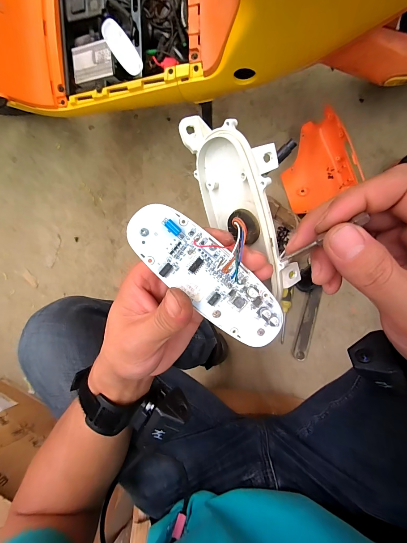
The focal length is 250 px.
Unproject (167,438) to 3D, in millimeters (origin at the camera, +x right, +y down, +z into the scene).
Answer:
(-48, 224, 335)

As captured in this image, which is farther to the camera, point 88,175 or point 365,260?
point 88,175

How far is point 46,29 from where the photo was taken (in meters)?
0.516

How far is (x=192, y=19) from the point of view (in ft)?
1.488

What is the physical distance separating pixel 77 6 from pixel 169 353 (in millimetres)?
742

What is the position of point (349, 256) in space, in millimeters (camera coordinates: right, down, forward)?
(74, -7, 127)

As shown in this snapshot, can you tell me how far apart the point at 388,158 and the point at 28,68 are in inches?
33.70

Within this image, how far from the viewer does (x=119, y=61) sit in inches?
20.22

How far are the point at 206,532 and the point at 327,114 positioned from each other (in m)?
0.776

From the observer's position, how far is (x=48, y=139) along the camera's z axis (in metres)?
0.855

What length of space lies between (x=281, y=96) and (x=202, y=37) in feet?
1.085

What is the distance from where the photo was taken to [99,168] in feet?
2.722

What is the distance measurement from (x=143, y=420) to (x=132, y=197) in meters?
0.684

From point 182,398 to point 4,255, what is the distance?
0.973 m

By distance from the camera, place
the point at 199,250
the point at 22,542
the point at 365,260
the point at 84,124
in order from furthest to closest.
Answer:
the point at 84,124
the point at 22,542
the point at 199,250
the point at 365,260

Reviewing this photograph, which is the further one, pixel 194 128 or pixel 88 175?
pixel 88 175

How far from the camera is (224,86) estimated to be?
1.600 feet

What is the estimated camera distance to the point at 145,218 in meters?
0.150

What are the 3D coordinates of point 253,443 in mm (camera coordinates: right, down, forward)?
(75, 257, 374)

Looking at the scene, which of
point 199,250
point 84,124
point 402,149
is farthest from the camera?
point 84,124

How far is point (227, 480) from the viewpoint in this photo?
0.333 metres

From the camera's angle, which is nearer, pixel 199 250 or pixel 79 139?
pixel 199 250

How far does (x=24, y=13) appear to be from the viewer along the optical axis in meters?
0.489
